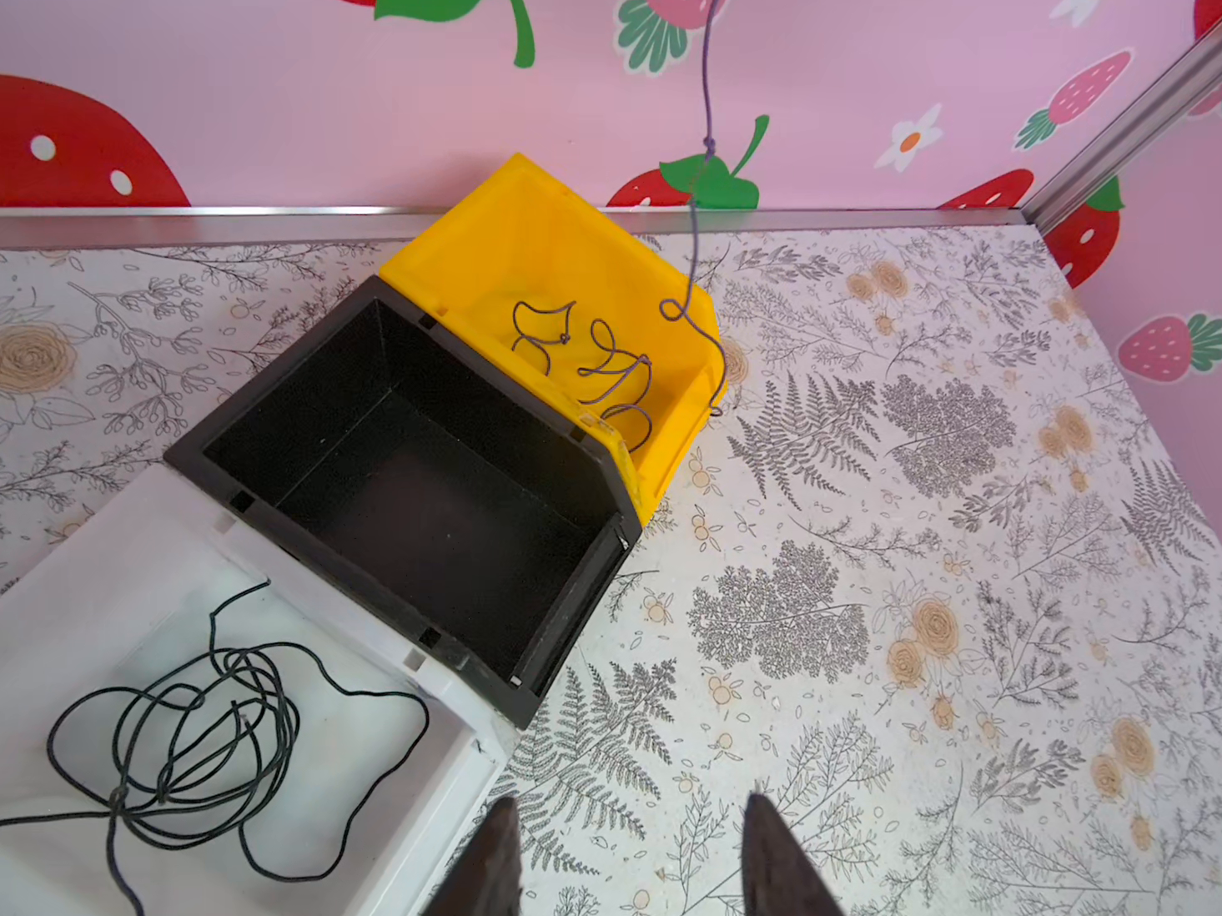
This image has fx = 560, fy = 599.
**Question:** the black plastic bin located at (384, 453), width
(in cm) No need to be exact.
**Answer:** Looks like 12 centimetres.

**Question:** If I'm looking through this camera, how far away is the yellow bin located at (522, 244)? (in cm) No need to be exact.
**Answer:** 36 centimetres from the camera.

